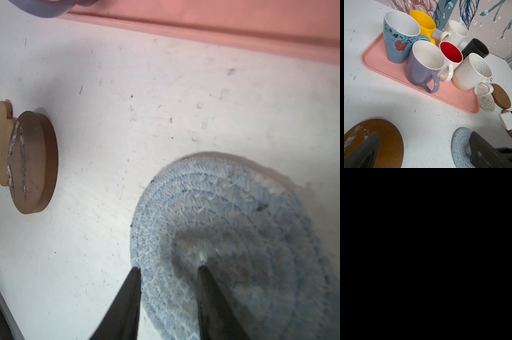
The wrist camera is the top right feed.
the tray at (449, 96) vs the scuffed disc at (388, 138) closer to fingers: the scuffed disc
